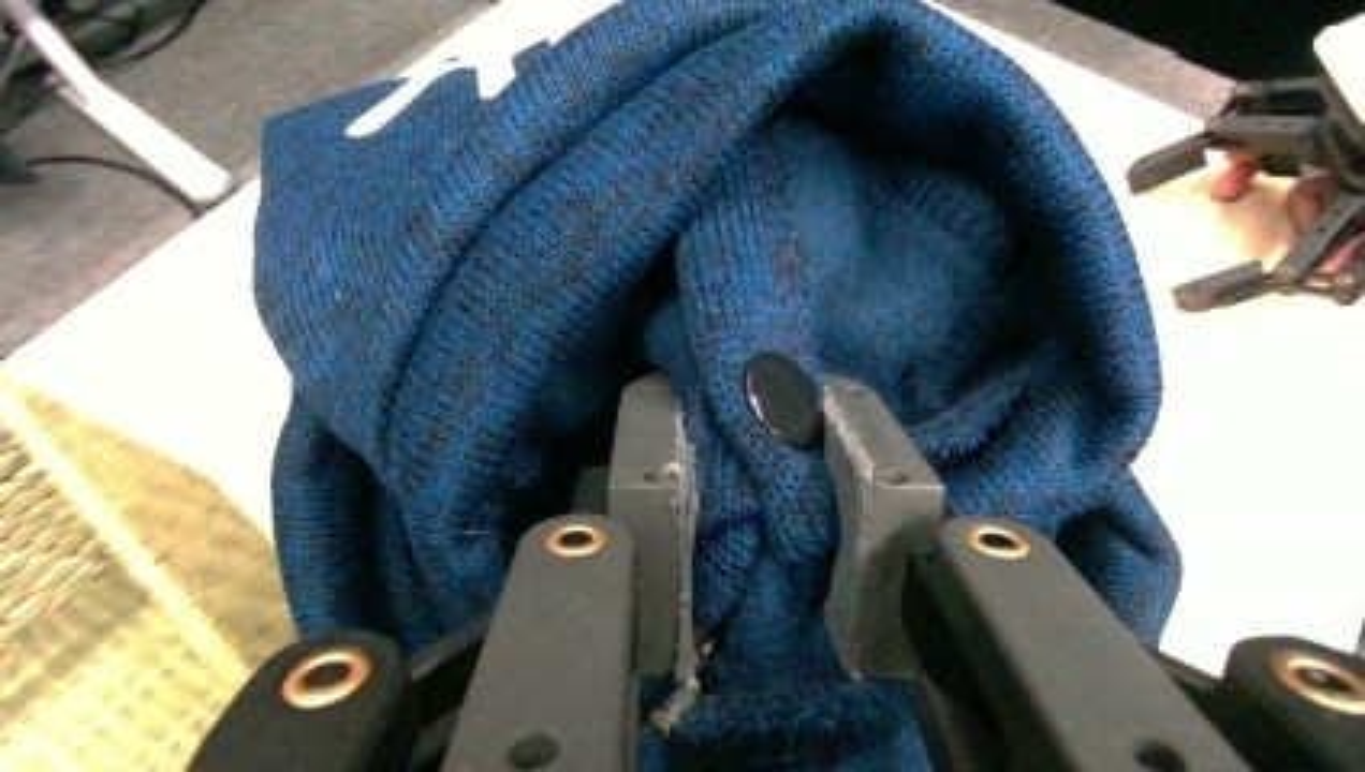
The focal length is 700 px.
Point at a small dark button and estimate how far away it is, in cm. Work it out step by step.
Position in the image: (780, 390)
Endpoints: (749, 364), (817, 432)
Apparent size = sqrt((817 - 749)**2 + (432 - 364)**2) = 96 px
Actual size ~ 1.3 cm
Depth = focal length * actual size / apparent size = 700 * 1.3 / 96 = 9.5 cm
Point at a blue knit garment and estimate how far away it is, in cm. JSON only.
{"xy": [754, 178], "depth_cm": 9.2}
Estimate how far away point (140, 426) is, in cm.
34.3
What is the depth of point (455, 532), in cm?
9.1
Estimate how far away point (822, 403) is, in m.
0.092
